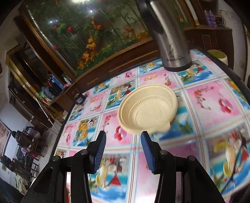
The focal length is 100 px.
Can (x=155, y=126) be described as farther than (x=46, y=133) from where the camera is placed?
No

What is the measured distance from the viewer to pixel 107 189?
156mm

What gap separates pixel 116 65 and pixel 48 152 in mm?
2835

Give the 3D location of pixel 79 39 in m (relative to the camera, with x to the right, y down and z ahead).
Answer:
(-0.564, -0.809, 0.977)

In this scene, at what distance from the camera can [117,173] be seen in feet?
0.590

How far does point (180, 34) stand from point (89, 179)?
512 mm

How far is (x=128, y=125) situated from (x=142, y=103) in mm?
91

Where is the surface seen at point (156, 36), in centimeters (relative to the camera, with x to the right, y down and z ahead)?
(10.6, -21.7, 26.4)

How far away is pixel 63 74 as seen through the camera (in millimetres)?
1299

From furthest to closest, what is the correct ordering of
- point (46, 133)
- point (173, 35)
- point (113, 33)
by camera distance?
1. point (46, 133)
2. point (113, 33)
3. point (173, 35)

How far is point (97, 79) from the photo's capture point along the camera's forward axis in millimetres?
1326

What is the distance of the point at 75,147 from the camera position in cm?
31.0

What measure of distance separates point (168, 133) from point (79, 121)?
0.388 metres

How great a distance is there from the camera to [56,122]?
1942mm

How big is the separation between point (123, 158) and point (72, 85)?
1456mm

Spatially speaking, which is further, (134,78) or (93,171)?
(134,78)

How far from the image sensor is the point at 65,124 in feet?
1.622

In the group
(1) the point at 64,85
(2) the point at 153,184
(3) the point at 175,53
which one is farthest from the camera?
(1) the point at 64,85

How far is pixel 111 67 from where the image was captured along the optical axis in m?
1.192

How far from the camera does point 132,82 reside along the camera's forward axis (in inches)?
15.90

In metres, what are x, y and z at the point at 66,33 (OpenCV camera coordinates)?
(-0.760, -0.916, 0.895)

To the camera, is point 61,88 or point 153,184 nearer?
point 153,184

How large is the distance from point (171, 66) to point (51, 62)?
5.672ft
